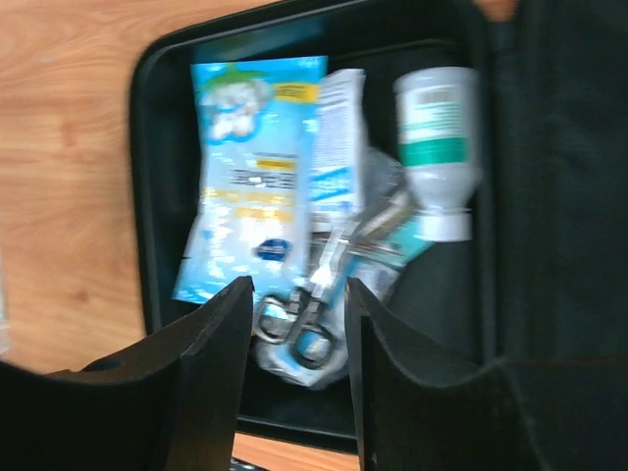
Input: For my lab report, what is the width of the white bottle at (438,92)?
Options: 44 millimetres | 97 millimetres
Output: 44 millimetres
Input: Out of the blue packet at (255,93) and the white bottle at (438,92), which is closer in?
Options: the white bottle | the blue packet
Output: the white bottle
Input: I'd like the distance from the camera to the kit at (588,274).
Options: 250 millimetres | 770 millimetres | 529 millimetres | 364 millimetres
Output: 250 millimetres
